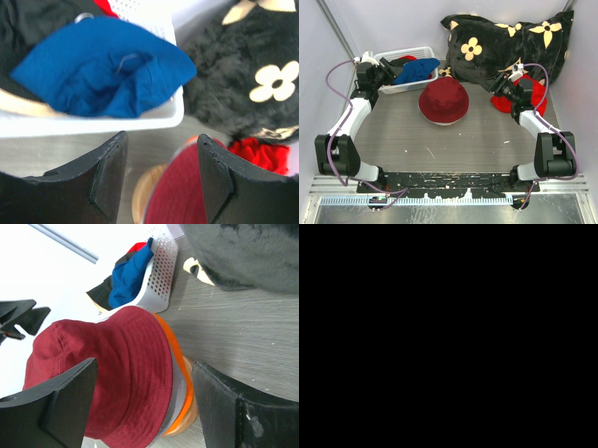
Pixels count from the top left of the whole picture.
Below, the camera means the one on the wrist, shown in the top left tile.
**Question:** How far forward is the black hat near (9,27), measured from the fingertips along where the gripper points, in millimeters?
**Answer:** 160

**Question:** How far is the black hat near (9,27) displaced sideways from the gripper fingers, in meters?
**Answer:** 0.193 left

